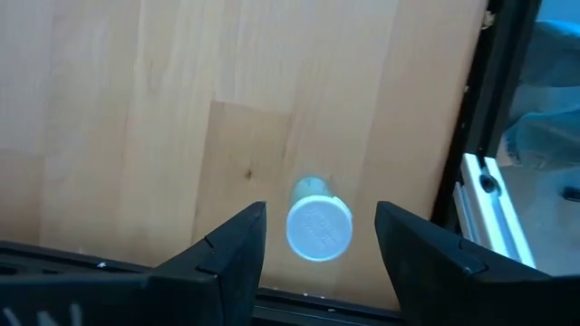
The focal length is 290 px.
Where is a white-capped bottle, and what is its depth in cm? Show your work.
Position in the image: (317, 227)
Endpoints: (286, 218), (352, 218)
Size in pixels = 352 − 286 = 66 px
Real size ≈ 2.7 cm
Distance from the camera = focal length × real size / size in pixels = 290 × 2.7 / 66 = 11.9 cm
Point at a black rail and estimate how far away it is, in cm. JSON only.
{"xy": [494, 100], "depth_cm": 17.3}
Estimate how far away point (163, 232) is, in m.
0.183
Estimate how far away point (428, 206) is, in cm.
18.4
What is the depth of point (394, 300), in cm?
19.2
